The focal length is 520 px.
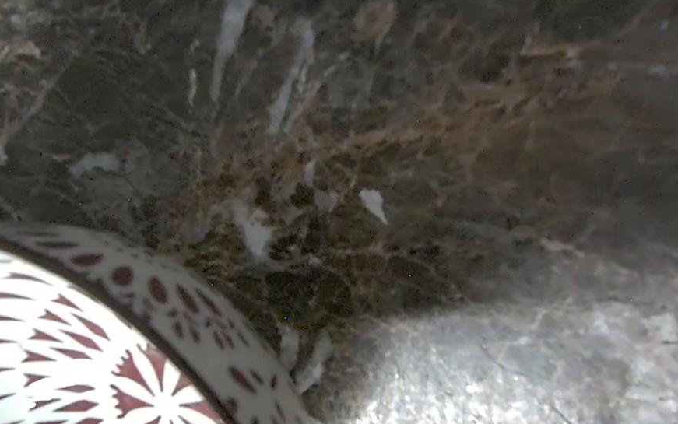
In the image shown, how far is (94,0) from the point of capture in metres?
0.125

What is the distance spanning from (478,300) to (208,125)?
0.074 meters

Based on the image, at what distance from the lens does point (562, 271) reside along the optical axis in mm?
114

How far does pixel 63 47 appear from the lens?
13.0 cm

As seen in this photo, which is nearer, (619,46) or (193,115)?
(619,46)

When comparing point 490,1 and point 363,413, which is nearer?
point 490,1

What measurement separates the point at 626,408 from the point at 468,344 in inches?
1.40

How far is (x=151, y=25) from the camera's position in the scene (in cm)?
12.3

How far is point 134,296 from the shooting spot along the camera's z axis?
72 millimetres

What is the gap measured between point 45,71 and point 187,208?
0.162 feet

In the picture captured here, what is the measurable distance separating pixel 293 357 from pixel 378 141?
5.7 cm

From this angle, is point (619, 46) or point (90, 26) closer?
point (619, 46)

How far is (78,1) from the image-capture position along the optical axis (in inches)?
4.95

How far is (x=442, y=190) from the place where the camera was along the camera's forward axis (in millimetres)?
116

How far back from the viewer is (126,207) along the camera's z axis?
0.449 feet

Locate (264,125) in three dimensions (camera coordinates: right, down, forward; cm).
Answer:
(-1.8, -1.8, 12.2)

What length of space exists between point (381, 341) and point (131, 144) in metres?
0.078

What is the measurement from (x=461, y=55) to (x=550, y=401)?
0.075 metres

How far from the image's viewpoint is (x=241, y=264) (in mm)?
133

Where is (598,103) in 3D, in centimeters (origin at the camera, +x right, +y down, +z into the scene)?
(4.9, -1.9, 10.4)

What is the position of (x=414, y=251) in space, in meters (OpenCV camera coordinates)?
(0.017, 0.009, 0.121)
